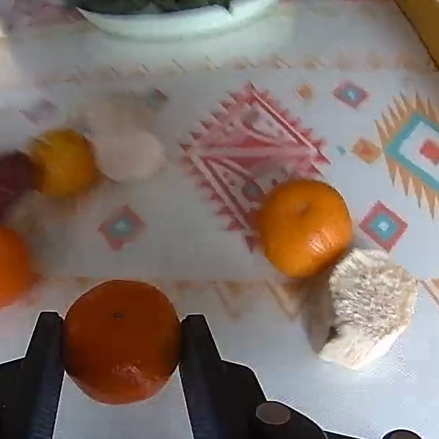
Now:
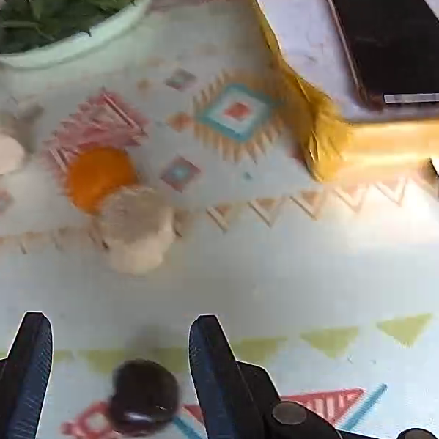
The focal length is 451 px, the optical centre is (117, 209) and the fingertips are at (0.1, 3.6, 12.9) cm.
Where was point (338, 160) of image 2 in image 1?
out of view
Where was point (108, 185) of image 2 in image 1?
[337, 243]
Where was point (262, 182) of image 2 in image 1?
out of view
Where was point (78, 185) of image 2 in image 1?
[275, 229]
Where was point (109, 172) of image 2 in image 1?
[333, 223]
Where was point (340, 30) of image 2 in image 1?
out of view
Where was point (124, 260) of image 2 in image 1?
[350, 351]
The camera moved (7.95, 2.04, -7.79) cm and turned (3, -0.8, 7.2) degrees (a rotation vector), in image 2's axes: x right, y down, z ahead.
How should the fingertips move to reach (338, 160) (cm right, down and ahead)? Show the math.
In image 1: out of view, so can't triangulate
Depth by eye ≈ 17.9 cm
Right of the camera ≈ 9.7 cm
Down from the camera ≈ -2.2 cm
From the fingertips = (right, down, depth) - fingertips = (9.7, -2.2, 17.9) - (0.1, 3.6, 12.9) = (9.6, -5.8, 5.0) cm
Would closing now pinch that exact spot? no
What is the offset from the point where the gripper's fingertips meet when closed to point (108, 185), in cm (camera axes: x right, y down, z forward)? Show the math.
In image 1: (337, 243)
Lens distortion: large, but it mostly cancels out here
With the camera's turn undone = (337, 243) rotated by (-3, 0.8, -7.2) degrees = (350, 239)
Shift in x = 350 - 108 = 242 px
Pixels from centre = 350 - 117 = 233 px
Depth = (focal length · move right - pixels from centre · move ahead) / shift = (451 · 7.95 - 233 · (-7.79)) / 242 = (3585.45 - (-1815.07)) / 242 = 5400.52 / 242 = 22.3 cm
Right of the camera = (x - centre x) · depth / focal length = (108 - 117) · 22.3 / 451 = -0.4 cm
Down from the camera = (y - centre y) · depth / focal length = (185 - 209) · 22.3 / 451 = -1.2 cm
From the fingertips = (right, down, depth) - fingertips = (-0.4, -1.2, 22.3) - (0.1, 3.6, 12.9) = (-0.5, -4.8, 9.4) cm
Would closing now pinch that exact spot? no
